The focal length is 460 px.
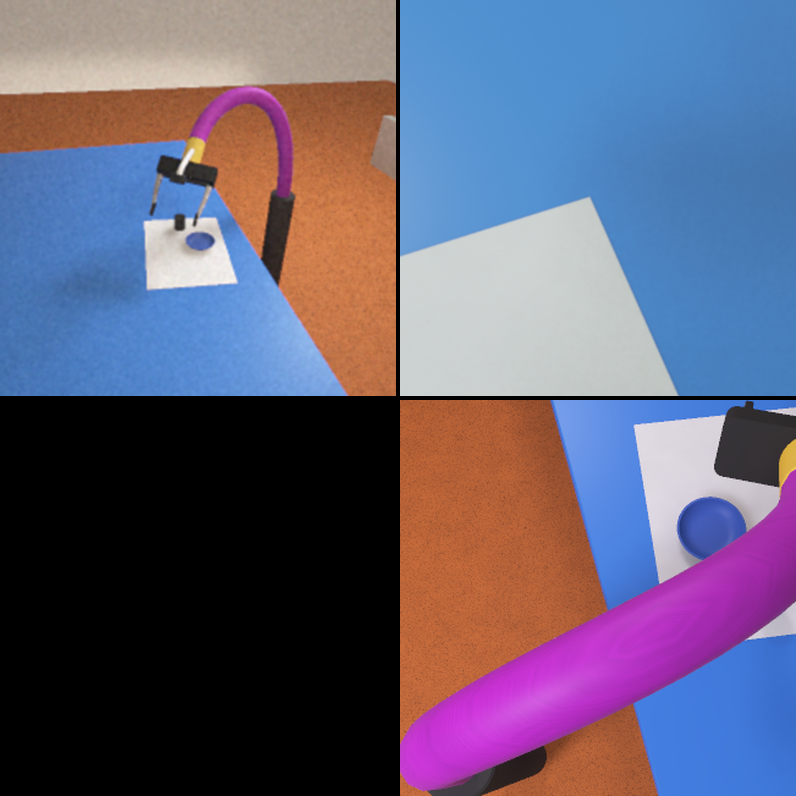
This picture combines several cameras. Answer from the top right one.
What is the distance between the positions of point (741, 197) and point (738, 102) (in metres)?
0.08

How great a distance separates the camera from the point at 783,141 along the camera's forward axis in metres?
0.33

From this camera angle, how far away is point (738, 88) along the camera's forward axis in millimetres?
342

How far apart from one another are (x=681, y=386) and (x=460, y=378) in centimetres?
11.4

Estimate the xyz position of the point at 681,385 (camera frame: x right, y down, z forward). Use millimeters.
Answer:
(43, 98, 246)

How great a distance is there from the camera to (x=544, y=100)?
30.9 centimetres

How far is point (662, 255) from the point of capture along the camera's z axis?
276 mm

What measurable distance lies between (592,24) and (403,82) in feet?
0.47

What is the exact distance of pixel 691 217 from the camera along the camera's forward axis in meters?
0.29

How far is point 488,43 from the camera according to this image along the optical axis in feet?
1.05

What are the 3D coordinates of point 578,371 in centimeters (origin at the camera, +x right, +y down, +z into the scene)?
(-1.0, 8.9, 23.9)

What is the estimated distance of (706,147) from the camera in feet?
1.03

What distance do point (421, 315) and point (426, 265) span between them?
2.7 cm

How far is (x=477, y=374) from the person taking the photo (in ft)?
0.75

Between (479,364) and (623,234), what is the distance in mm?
109

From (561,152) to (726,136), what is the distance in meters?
0.12

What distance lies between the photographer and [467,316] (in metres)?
0.24

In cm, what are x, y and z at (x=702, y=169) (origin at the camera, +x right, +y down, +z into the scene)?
(6.8, -1.8, 30.7)
